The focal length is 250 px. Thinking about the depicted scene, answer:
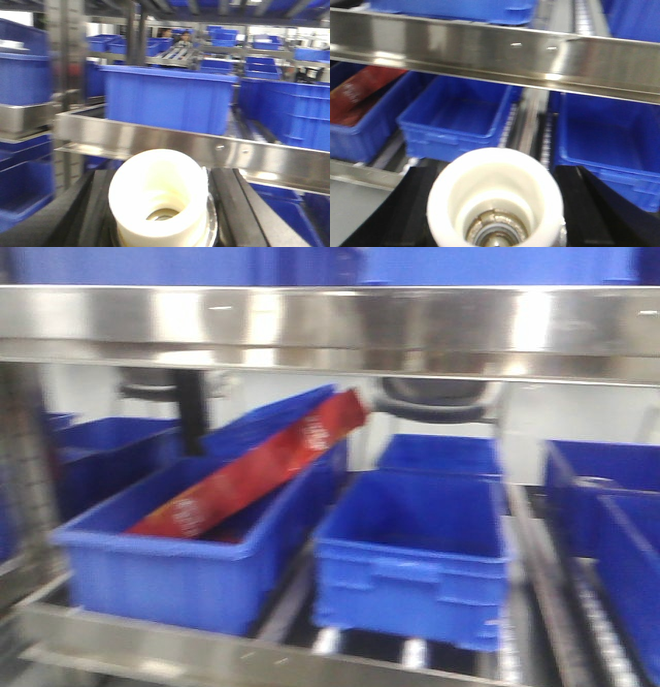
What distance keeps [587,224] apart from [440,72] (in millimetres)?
445

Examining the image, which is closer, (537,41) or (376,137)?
(537,41)

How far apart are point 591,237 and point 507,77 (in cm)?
40.3

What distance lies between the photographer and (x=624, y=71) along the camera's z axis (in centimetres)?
41.6

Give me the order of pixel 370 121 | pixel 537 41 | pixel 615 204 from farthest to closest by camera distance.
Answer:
pixel 370 121 > pixel 537 41 > pixel 615 204

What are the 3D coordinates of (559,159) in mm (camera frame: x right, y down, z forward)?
(199, 135, 790)

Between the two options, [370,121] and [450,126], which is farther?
[450,126]

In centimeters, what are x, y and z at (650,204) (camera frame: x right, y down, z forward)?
(49.9, 28.5, 82.1)

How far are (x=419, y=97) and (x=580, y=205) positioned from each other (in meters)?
0.951

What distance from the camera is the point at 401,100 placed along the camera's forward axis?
1084mm

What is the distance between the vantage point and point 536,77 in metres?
0.456

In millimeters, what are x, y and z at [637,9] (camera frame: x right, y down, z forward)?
(219, -165, 396)

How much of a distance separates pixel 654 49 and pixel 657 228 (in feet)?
1.253

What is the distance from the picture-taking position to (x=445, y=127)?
1.086 m

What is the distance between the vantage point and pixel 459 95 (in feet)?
4.046

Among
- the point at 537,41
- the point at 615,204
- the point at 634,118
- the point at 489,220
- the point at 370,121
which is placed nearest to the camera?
the point at 615,204

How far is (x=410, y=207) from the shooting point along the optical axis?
86mm

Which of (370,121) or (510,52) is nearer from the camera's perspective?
(510,52)

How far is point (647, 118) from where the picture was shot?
97.2cm

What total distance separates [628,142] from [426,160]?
0.804 meters

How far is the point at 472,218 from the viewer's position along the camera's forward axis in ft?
0.359

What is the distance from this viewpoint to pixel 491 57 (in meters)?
0.444

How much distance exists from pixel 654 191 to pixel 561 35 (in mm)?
582
